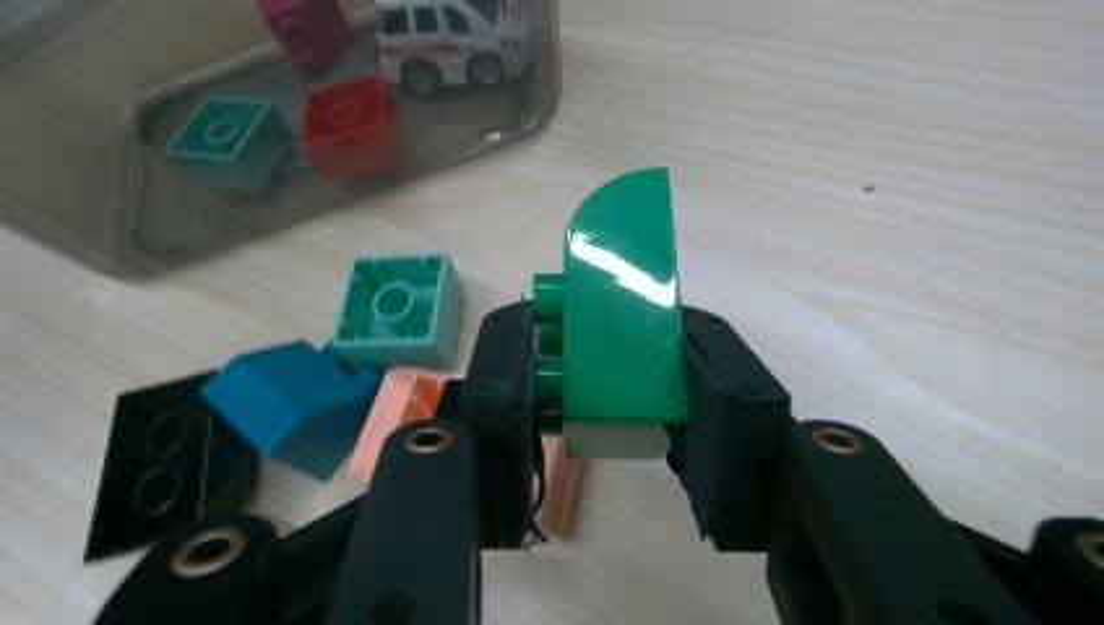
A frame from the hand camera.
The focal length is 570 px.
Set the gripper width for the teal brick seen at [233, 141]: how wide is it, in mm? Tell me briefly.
Looks like 31 mm.

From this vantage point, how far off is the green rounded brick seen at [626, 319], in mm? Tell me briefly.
Around 92 mm.

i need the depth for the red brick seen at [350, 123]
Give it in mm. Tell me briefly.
Its depth is about 191 mm.

